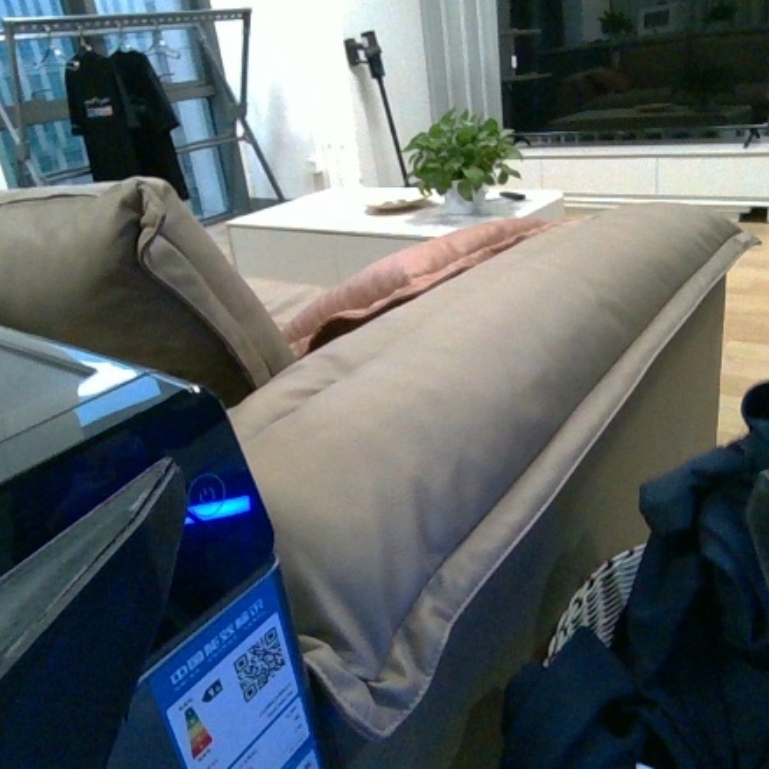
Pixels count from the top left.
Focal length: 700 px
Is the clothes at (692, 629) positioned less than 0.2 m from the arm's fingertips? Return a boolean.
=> false
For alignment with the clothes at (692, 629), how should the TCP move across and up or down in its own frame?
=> right: 0.186 m; down: 0.314 m
